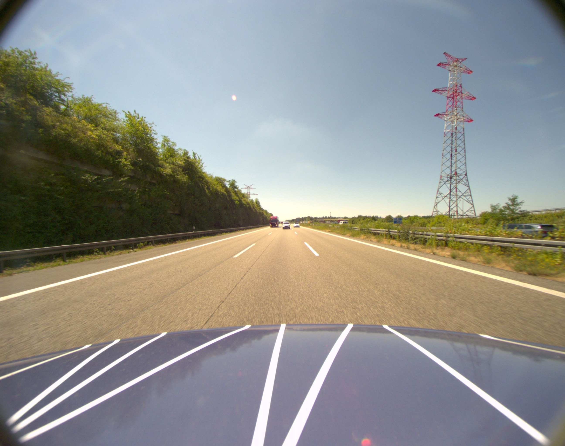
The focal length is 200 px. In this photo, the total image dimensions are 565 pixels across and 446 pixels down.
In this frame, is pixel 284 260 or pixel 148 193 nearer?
pixel 284 260

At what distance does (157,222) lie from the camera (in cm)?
1893

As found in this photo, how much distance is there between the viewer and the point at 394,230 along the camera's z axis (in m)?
14.6

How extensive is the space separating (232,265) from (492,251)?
10.2 metres

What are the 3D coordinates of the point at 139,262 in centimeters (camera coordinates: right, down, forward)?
(-654, 169, 901)

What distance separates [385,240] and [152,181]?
22.8m

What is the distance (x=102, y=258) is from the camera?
10149 mm

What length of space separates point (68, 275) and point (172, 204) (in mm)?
15513

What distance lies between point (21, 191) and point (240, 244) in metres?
11.5

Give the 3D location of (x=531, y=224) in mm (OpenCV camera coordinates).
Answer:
(37050, -89, 29618)

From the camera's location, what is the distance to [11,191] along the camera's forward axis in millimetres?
9407

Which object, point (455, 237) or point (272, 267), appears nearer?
point (272, 267)

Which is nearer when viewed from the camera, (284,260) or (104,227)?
(284,260)

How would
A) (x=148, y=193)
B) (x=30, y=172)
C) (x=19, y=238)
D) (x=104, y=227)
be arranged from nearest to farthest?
(x=19, y=238)
(x=30, y=172)
(x=104, y=227)
(x=148, y=193)

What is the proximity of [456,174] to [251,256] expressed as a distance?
293 feet

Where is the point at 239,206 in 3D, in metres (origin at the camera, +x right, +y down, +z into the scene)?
(-11.81, -4.92, 52.49)

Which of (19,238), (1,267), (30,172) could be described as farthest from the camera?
(30,172)

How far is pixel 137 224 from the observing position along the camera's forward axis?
634 inches

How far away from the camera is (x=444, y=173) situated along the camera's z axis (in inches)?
2919

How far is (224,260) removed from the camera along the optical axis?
29.9ft

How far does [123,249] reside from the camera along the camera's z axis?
14.2m

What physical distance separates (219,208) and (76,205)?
25923mm

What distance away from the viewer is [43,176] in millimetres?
10716
